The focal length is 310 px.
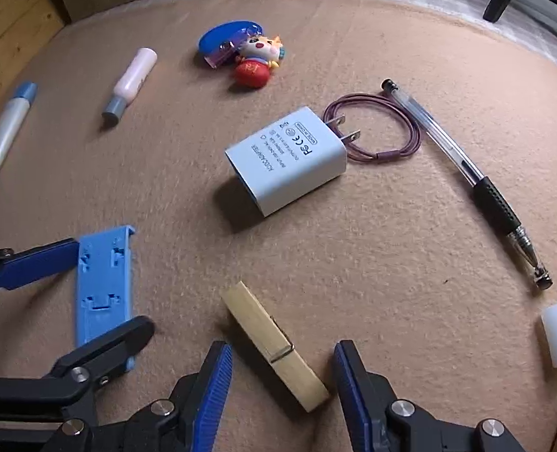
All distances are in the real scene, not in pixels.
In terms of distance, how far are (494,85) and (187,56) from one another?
9.34 inches

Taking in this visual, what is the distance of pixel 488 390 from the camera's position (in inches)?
3.92

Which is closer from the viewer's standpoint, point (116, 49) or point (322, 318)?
point (322, 318)

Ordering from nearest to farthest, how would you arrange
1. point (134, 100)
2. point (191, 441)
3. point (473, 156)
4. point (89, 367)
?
point (191, 441) < point (89, 367) < point (473, 156) < point (134, 100)

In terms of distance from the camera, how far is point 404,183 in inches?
5.72

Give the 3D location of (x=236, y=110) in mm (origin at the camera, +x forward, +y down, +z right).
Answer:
(183, -73, -26)

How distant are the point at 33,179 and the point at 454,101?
0.324 m

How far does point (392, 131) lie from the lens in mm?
159

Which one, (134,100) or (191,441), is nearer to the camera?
(191,441)

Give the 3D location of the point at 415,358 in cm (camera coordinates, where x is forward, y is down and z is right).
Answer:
(11.2, 5.4, 5.8)

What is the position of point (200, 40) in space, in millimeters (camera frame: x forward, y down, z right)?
(208, -149, -60)

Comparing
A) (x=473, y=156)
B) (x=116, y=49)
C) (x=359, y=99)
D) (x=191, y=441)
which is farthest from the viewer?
(x=116, y=49)

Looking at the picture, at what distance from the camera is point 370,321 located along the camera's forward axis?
0.122m

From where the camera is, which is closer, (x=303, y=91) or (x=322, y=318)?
(x=322, y=318)

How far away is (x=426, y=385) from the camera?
0.350 feet

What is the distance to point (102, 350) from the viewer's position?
0.104m

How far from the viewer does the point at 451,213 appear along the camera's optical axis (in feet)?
0.445

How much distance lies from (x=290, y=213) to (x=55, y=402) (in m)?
0.130

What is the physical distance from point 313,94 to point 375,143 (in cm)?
5.2

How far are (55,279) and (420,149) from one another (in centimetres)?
23.0

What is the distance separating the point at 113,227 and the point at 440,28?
0.965 feet

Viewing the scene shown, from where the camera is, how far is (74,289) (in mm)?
152

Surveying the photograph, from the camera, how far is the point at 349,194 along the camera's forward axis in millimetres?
147
